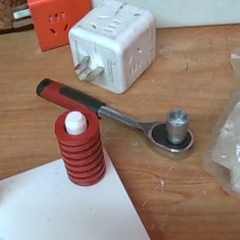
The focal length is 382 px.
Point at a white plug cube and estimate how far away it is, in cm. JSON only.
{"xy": [112, 45], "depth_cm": 30.8}
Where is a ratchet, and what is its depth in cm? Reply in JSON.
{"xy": [131, 119], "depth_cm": 31.7}
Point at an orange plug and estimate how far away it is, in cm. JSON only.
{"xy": [56, 3], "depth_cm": 36.4}
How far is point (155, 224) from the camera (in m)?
0.272
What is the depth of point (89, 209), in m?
0.270
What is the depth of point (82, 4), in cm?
37.1
